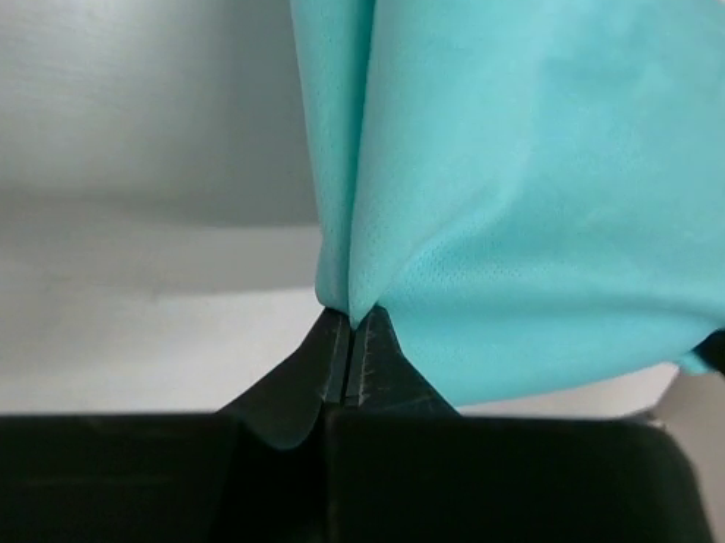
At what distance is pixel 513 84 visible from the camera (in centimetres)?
23.4

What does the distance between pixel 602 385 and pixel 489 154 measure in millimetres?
450

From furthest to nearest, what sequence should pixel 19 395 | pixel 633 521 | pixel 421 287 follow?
pixel 19 395 > pixel 421 287 > pixel 633 521

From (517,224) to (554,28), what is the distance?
9.3 centimetres

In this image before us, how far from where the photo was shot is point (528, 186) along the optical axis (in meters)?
0.239

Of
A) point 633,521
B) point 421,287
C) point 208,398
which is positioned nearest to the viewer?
point 633,521

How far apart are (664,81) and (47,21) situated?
0.289m

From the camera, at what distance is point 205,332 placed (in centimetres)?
26.8

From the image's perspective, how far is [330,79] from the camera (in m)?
0.168

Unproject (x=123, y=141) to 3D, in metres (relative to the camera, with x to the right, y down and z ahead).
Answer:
(-0.083, -0.046, 0.202)

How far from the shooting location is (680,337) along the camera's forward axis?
0.262m

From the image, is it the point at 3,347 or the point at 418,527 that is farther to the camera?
the point at 3,347

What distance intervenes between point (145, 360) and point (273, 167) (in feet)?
0.342

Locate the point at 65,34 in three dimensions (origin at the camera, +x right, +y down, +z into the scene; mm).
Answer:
(-91, -73, 175)

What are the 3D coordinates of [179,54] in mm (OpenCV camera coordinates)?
(-62, -74, 195)

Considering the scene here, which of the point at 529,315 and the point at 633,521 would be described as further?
the point at 529,315

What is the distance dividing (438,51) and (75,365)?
191mm

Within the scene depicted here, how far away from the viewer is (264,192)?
243mm

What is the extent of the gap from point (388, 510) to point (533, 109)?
0.241m

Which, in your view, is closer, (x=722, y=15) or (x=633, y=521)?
(x=633, y=521)

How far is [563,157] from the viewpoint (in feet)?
0.838

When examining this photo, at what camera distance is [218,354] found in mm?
280

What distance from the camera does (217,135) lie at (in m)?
0.218
